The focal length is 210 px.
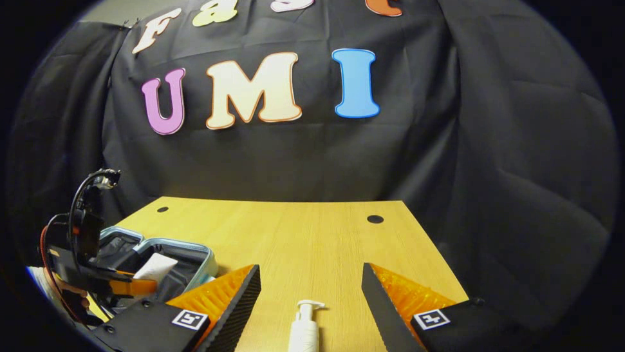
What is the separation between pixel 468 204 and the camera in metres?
0.708

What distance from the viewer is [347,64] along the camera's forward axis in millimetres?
671

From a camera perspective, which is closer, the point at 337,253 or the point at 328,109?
the point at 337,253

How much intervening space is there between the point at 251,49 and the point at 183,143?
53.1 centimetres

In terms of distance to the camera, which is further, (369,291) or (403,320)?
(369,291)

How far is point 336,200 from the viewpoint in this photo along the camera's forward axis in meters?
0.846

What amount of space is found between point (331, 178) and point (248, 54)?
0.674 metres

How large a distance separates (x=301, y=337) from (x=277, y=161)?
0.681 m

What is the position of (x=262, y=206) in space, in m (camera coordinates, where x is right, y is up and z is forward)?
(-0.193, -0.133, 0.767)

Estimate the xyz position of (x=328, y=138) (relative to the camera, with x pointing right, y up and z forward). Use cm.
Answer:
(6.1, 15.9, 76.6)

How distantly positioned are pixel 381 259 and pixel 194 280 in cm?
42.8

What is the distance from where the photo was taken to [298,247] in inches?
20.67

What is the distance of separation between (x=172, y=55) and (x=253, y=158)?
2.352 ft

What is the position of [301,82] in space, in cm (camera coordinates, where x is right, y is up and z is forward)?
(-4.1, 39.7, 69.9)

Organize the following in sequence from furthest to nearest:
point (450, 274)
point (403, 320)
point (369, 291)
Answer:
1. point (450, 274)
2. point (369, 291)
3. point (403, 320)

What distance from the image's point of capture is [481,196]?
2.064 feet

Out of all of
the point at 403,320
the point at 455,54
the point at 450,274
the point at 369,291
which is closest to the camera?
the point at 403,320

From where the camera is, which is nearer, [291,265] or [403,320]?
[403,320]

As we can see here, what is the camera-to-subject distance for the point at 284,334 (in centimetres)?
25.3

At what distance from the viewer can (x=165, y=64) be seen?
624 millimetres

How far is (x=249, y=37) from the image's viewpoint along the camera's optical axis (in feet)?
2.067

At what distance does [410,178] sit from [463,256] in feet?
1.684

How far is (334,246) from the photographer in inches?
20.43
